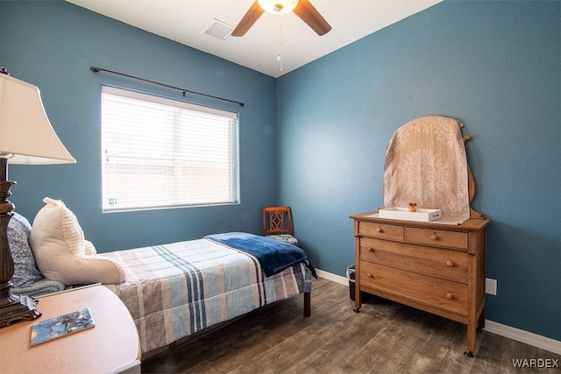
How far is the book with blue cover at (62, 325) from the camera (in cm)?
92.4
